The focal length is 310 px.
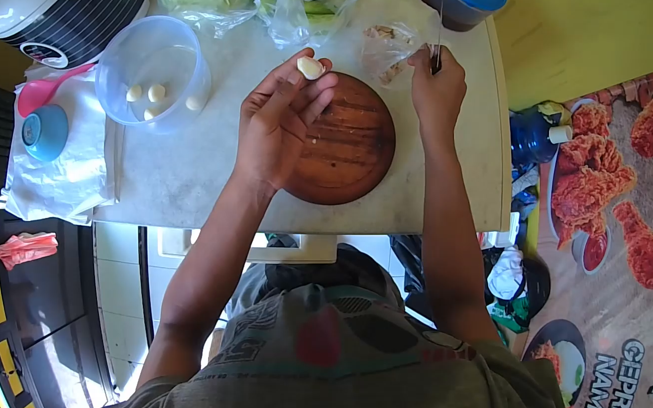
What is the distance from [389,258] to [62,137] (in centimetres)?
131.4

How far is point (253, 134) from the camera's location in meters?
0.278

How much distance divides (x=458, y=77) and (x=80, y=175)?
0.557 metres

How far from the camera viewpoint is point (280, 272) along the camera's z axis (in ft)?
1.548

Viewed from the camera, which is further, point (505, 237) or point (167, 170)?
point (505, 237)

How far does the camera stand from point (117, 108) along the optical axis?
362 millimetres

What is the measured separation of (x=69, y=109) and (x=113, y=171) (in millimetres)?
147

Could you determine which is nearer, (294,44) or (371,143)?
(294,44)

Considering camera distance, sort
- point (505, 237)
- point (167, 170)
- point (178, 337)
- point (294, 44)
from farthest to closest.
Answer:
point (505, 237), point (167, 170), point (294, 44), point (178, 337)

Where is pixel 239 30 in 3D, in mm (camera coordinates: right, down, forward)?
(-130, -266, 401)

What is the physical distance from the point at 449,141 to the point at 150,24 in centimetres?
48.0

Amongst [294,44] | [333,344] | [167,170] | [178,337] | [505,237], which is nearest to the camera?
[333,344]

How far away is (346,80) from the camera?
0.411 meters

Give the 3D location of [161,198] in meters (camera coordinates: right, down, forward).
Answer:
(-0.241, -0.005, 0.403)

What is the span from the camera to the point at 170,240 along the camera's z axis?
42.7 cm

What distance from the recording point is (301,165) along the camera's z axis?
40.2 cm

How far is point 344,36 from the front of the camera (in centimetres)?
40.3

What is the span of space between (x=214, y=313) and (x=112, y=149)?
0.292m

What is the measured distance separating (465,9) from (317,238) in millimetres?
464

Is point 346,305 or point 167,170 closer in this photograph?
point 346,305

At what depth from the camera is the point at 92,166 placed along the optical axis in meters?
0.364

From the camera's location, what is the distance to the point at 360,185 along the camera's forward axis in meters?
0.424

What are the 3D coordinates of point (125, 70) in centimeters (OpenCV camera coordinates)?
(-31.4, -20.9, 37.2)
